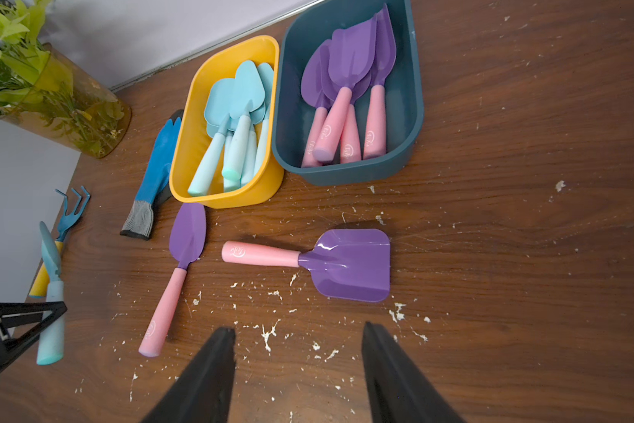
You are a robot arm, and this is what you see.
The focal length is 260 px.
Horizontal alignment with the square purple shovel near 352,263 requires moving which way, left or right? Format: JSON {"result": "right"}
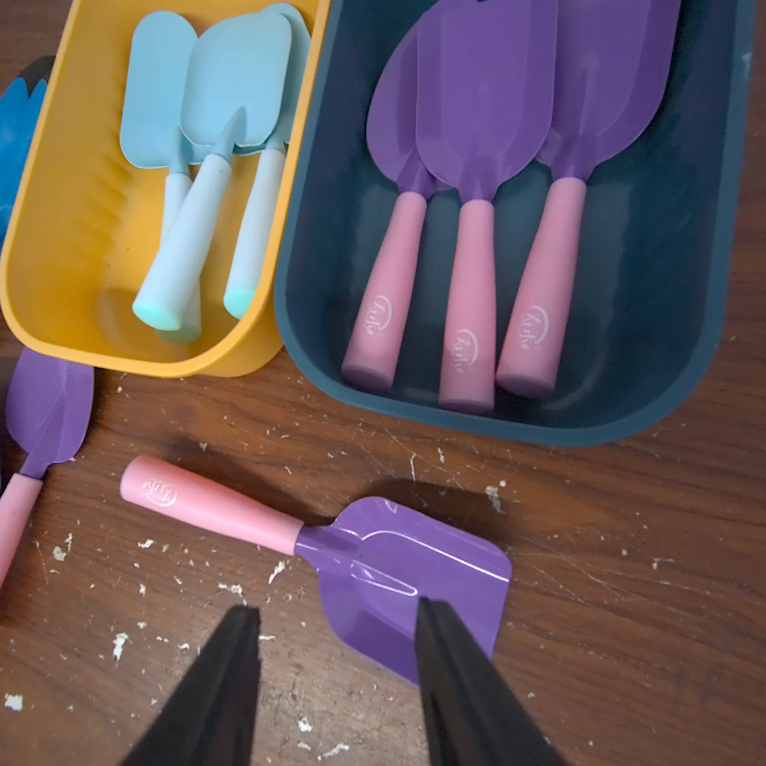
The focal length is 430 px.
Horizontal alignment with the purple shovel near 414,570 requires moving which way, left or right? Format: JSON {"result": "right"}
